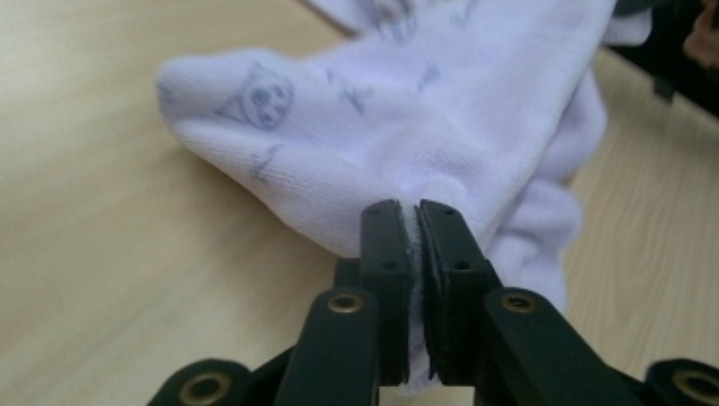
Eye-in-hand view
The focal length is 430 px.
Operator: How far is the surface at (81, 41) from where the picture was taken?
a) 20.7 centimetres
b) 30.6 centimetres
c) 45.3 centimetres
Robot: a)
Operator: Between the surface at (354, 274) and the surface at (641, 118), which is nearer the lens?
a) the surface at (641, 118)
b) the surface at (354, 274)
Robot: b)
Operator: closer one? the surface at (327, 217) / the surface at (489, 55)
a) the surface at (327, 217)
b) the surface at (489, 55)
Robot: a)
Operator: From the surface at (489, 55), how far is the surface at (354, 274)?
a) 15.1 centimetres
b) 7.2 centimetres
Robot: a)
Operator: hey which is further back, the surface at (620, 32) or the surface at (233, 120)
a) the surface at (620, 32)
b) the surface at (233, 120)
Robot: a)
Operator: Next, the distance between the surface at (620, 32) and the surface at (233, 120).
a) 19.1 centimetres
b) 27.2 centimetres
Robot: b)
